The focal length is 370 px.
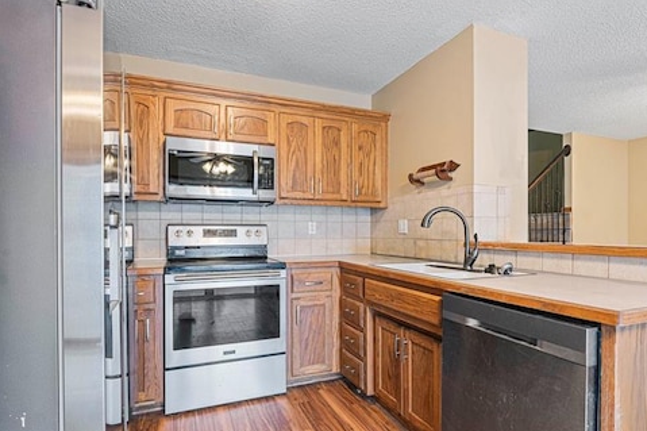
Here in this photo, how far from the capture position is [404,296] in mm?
1886

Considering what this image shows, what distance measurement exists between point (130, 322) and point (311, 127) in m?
1.92

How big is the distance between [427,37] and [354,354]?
7.15 ft

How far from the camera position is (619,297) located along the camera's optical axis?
1.13m

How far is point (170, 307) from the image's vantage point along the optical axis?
2227 millimetres

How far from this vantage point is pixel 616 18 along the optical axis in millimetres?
2249

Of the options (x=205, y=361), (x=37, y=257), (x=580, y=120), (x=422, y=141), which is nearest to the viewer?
(x=37, y=257)

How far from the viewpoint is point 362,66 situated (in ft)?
9.60

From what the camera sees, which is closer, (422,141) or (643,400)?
(643,400)

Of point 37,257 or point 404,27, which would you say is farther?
point 404,27

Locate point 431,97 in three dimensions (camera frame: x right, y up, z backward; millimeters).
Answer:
(787, 848, -2675)

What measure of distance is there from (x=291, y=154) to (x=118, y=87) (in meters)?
1.57

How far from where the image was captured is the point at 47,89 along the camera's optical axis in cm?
94

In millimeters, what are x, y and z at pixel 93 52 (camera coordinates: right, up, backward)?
(-620, 439, -1028)

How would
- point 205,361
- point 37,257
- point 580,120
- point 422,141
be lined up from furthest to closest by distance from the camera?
1. point 580,120
2. point 422,141
3. point 205,361
4. point 37,257

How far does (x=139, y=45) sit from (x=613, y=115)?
4984 mm

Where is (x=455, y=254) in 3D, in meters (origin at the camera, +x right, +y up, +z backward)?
(0.88, -0.26, -2.39)

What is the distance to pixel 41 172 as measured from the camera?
93cm

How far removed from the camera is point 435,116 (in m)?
2.64

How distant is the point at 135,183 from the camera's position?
252 centimetres

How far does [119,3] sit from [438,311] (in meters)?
2.38

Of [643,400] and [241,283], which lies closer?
[643,400]

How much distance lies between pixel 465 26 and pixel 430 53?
36 centimetres
